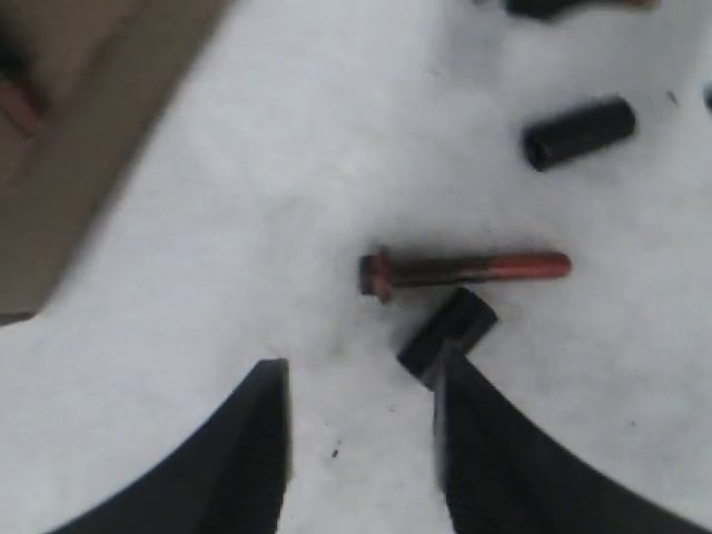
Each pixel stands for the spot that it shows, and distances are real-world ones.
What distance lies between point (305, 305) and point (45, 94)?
12.0 cm

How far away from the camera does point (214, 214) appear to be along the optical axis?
0.659 feet

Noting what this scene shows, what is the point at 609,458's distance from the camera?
8.12 inches

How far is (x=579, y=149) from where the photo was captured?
216 millimetres

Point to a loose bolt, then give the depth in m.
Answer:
[462, 268], 0.205 m

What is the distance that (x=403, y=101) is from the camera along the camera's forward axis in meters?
0.213

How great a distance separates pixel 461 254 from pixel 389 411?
0.064m

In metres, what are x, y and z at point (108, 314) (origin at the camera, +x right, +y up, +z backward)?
(-0.087, -0.025, -0.194)

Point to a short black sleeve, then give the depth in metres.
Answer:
(450, 334), 0.198 metres

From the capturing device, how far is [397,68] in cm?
21.5

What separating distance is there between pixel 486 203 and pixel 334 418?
9.9 centimetres

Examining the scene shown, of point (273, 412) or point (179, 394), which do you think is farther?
point (179, 394)

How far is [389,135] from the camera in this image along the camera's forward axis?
0.693 feet

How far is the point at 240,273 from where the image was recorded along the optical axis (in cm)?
20.0

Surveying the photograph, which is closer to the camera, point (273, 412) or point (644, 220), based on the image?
point (273, 412)

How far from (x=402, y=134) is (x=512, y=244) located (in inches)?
2.37

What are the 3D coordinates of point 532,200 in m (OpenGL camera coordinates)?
(0.069, 0.017, -0.215)

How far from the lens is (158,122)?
203mm
